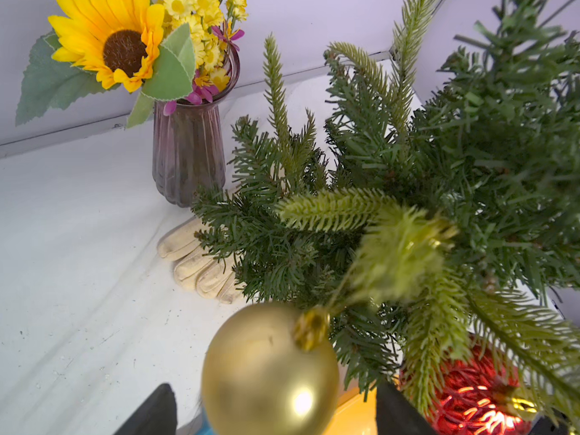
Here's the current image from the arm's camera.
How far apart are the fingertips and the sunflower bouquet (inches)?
Approx. 9.7 inches.
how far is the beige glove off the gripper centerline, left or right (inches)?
4.3 inches to the left.
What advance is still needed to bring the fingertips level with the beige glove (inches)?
Approx. 10.6 inches.
